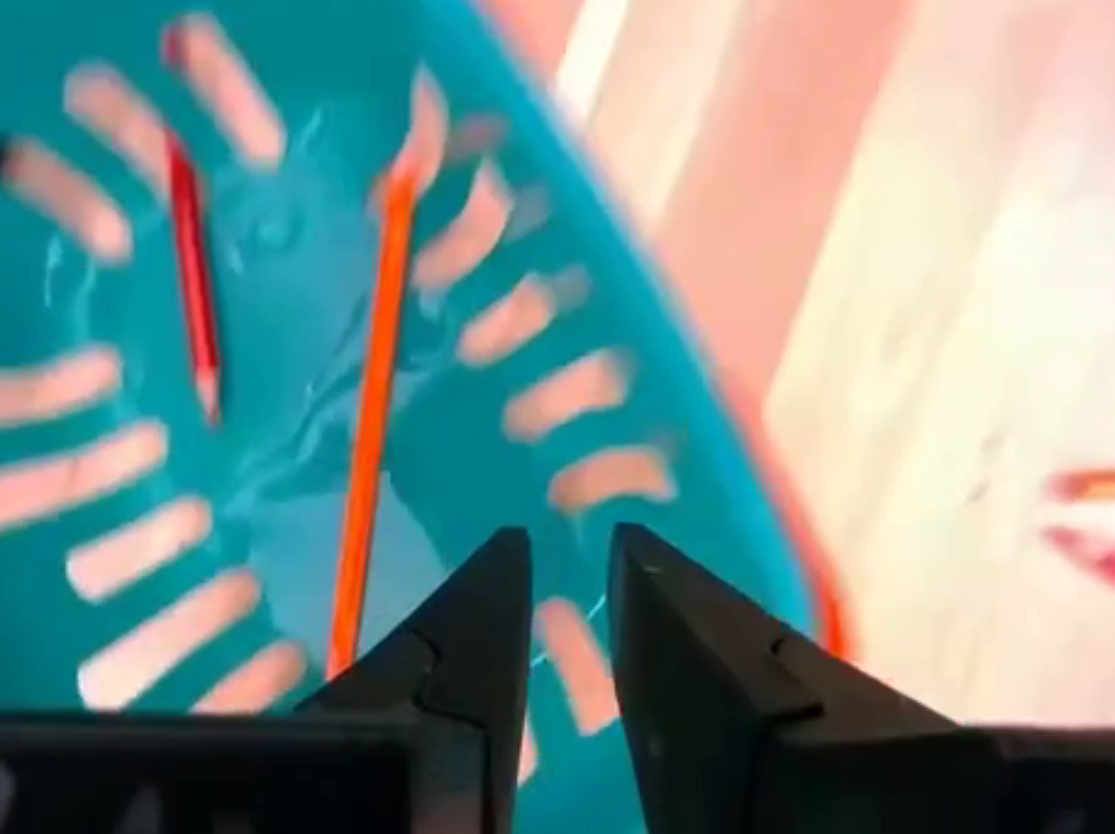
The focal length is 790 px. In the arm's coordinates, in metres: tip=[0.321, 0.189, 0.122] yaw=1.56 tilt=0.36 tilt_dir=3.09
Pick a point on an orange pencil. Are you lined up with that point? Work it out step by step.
Orange pencil: pixel (367, 427)
Where the gripper would land: (524, 489)
Offset right in the picture ≈ -0.046 m
Offset up in the picture ≈ 0.019 m
Picture right, in the arm's axes = (cos(yaw), sin(yaw)) = (cos(1.56), sin(1.56)) = (0.011, 1.000)
Picture up, in the arm's axes = (-sin(yaw), cos(yaw)) = (-1.000, 0.011)
Move = offset right × picture right + offset up × picture up = -0.046 × (0.011, 1.000) + 0.019 × (-1.000, 0.011) = (-0.020, -0.046) m
Target = tip + move = (0.321, 0.189) + (-0.020, -0.046) = (0.301, 0.143) m
Length of the move = √((-0.020)² + (-0.046)²) = 0.050 m
Lined up (within 0.02 m)? 0.050 ≥ 0.02, so no
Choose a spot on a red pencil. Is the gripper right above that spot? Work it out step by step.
Red pencil: pixel (191, 267)
Where the gripper would land: (524, 489)
Offset right in the picture ≈ -0.096 m
Offset up in the picture ≈ 0.065 m
Picture right, in the arm's axes = (cos(yaw), sin(yaw)) = (cos(1.56), sin(1.56)) = (0.011, 1.000)
Picture up, in the arm's axes = (-sin(yaw), cos(yaw)) = (-1.000, 0.011)
Move = offset right × picture right + offset up × picture up = -0.096 × (0.011, 1.000) + 0.065 × (-1.000, 0.011) = (-0.066, -0.095) m
Target = tip + move = (0.321, 0.189) + (-0.066, -0.095) = (0.255, 0.094) m
Length of the move = √((-0.066)² + (-0.095)²) = 0.116 m
Lined up (within 0.02 m)? 0.116 ≥ 0.02, so no
